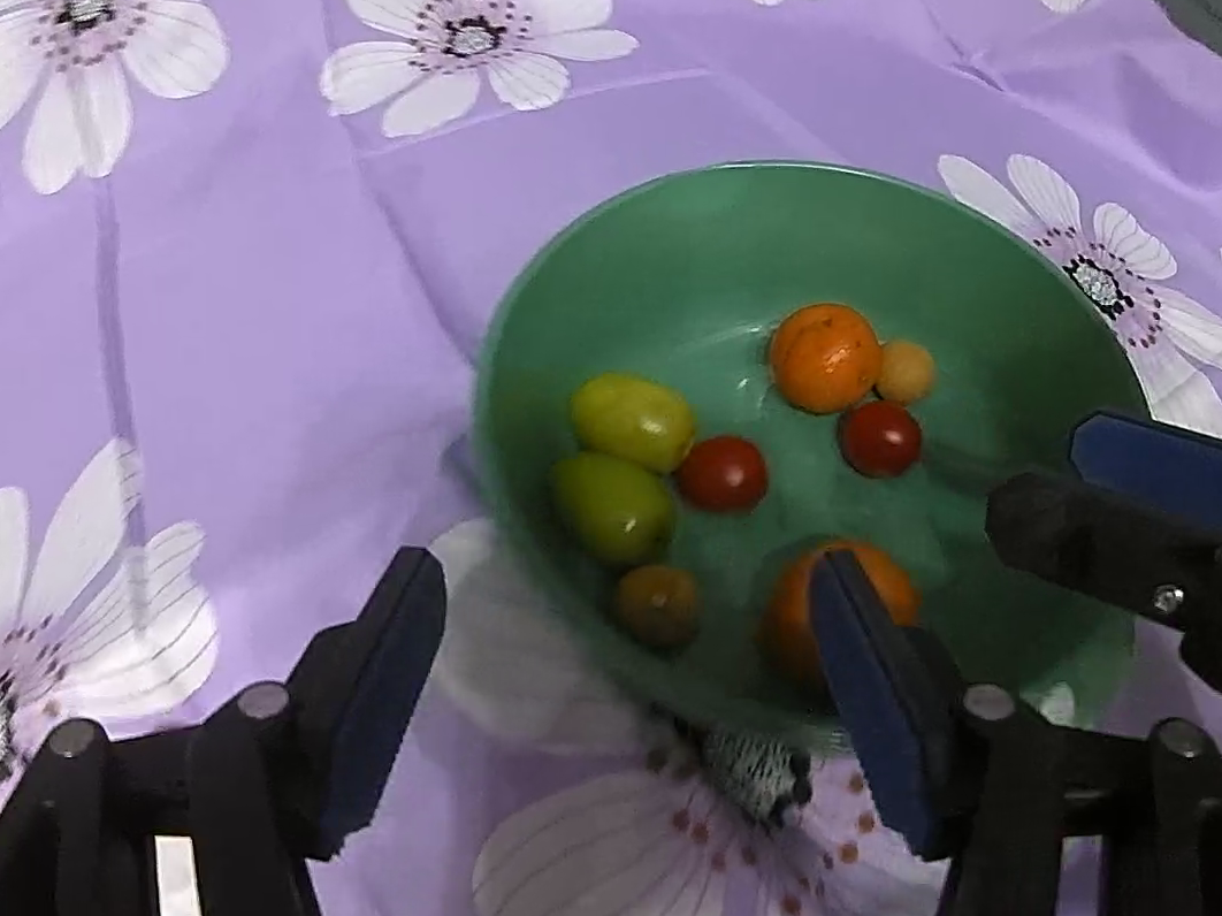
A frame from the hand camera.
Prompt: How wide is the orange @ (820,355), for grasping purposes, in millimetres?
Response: roughly 42 mm

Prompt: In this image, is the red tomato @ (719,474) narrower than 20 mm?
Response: no

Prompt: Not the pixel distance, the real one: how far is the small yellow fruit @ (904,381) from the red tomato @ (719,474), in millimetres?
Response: roughly 89 mm

